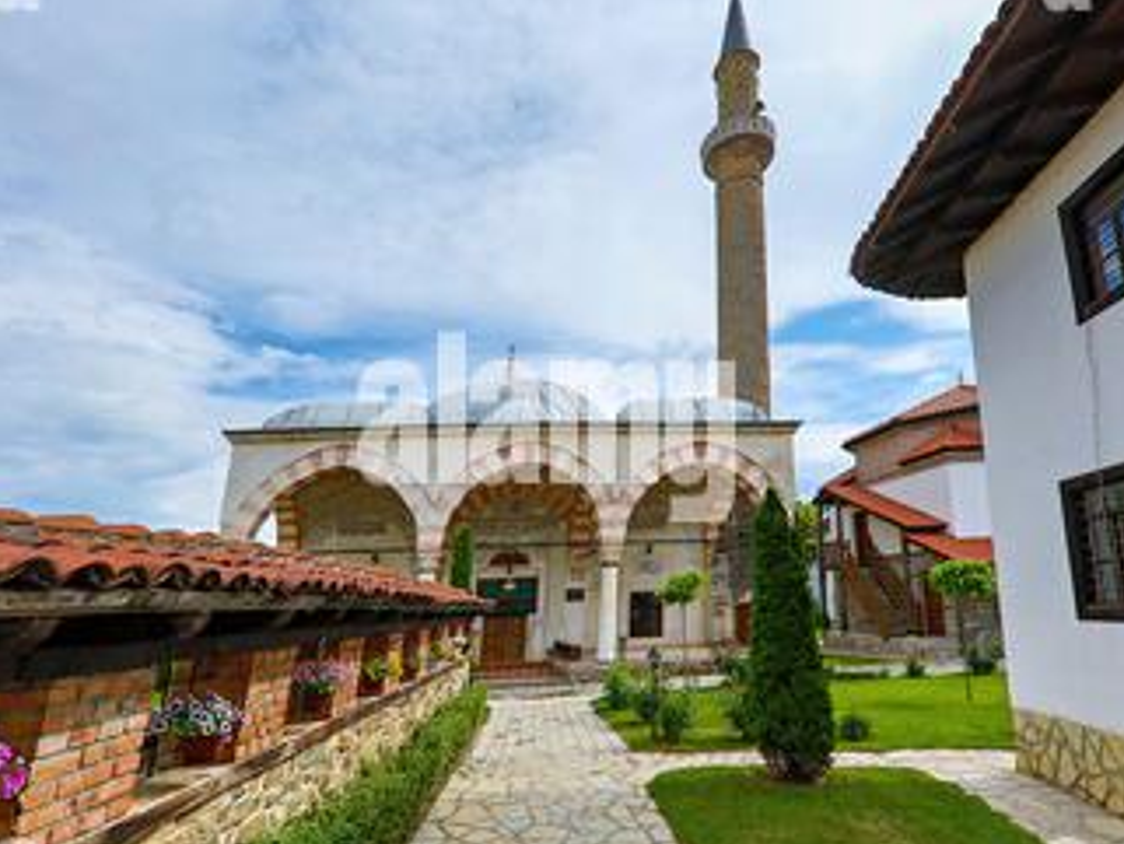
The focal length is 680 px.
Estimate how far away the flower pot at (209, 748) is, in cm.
349.2
